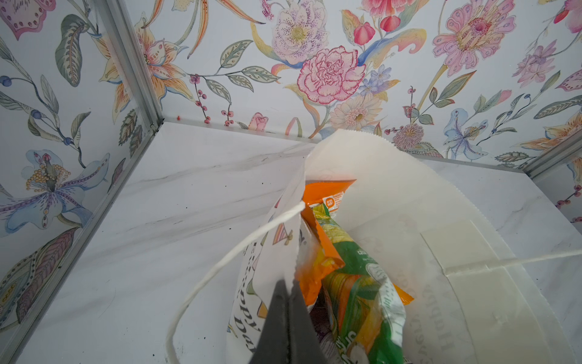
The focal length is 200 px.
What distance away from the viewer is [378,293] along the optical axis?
12.1 centimetres

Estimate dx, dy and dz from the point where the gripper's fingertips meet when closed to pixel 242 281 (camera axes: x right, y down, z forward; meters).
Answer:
(-0.028, 0.009, 0.030)

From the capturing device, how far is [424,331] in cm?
18.8

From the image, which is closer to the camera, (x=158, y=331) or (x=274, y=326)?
(x=274, y=326)

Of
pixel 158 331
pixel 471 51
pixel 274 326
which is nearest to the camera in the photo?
pixel 274 326

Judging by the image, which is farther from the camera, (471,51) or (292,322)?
(471,51)

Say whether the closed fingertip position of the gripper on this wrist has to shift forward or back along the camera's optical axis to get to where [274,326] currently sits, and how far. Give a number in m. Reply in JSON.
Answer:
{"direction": "back", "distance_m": 0.027}

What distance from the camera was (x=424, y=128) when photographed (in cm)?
59.6

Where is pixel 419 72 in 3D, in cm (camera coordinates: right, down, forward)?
(31.4, -23.3, 48.5)

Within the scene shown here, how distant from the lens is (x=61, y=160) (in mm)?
335

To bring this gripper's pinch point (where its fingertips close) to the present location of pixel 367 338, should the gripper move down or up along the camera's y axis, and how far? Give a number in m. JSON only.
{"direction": "down", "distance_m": 0.034}

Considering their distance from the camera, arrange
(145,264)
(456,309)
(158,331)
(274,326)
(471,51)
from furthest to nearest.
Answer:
(471,51)
(145,264)
(158,331)
(456,309)
(274,326)

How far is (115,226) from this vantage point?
0.354 m

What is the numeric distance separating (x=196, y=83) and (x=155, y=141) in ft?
0.534

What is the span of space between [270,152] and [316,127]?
15.9 cm

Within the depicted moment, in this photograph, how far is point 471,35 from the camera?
1.413ft

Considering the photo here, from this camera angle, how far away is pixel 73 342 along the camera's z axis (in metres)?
0.262

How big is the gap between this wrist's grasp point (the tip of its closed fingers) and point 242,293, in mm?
38

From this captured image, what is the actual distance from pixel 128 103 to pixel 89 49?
12.0 cm

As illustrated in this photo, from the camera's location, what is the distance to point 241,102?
20.82 inches

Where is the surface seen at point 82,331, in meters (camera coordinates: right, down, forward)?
(-0.272, 0.191, 0.268)

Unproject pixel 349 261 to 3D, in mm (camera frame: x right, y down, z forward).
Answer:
(45, 57, 147)

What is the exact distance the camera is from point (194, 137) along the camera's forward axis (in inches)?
20.11

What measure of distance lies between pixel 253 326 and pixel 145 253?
1.036 feet

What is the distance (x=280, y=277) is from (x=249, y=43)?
1.542 feet

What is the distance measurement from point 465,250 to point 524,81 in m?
0.608
